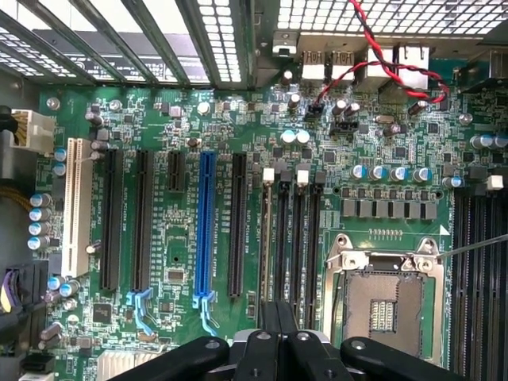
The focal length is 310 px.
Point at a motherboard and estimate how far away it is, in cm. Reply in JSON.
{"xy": [202, 205], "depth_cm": 19.9}
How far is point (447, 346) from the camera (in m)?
0.201
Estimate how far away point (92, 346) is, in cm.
20.4
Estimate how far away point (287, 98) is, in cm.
20.6
